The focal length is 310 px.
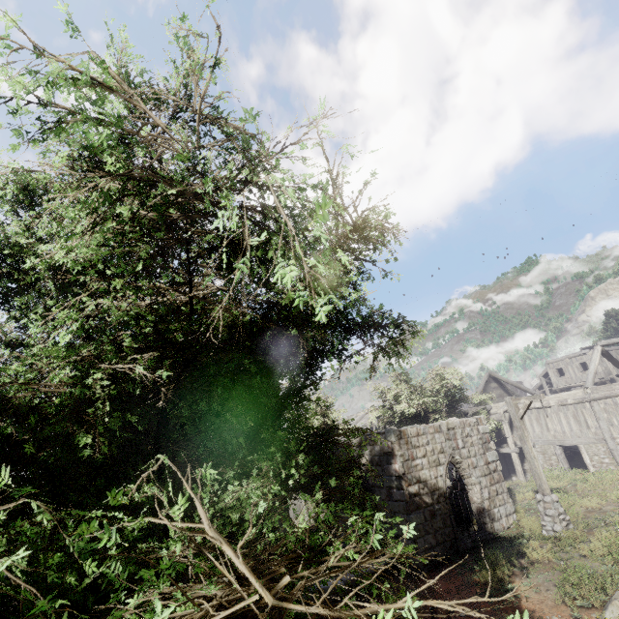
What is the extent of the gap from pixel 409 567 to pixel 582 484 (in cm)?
1031

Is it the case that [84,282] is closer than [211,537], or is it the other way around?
[211,537]

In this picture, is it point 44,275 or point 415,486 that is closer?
point 44,275

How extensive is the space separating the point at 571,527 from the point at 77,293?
645 inches

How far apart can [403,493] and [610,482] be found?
1058 centimetres

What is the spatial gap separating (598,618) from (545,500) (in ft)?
15.1

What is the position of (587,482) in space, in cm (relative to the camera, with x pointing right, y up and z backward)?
(1287, -799, -1432)

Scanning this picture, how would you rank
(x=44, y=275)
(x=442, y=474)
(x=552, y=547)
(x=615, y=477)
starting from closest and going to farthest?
(x=44, y=275) → (x=552, y=547) → (x=442, y=474) → (x=615, y=477)

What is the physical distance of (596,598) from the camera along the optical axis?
7719 millimetres

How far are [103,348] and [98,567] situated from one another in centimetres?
233

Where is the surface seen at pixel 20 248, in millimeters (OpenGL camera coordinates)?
(-3903, 830, -4184)

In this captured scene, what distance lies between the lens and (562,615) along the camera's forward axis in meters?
7.60

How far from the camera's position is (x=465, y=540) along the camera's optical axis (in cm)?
1220

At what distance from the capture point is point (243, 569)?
57.0 inches

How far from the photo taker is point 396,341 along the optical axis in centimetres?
625

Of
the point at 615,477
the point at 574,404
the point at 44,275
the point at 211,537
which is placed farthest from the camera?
the point at 574,404

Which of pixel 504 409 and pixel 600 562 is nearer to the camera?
pixel 600 562

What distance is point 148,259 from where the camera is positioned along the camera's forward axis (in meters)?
2.90

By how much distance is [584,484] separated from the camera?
14648 millimetres

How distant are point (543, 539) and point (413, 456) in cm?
493

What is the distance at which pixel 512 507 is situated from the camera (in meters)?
13.8

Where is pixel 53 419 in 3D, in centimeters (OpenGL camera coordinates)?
(-277, -119, -335)

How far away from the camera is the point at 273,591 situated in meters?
1.54
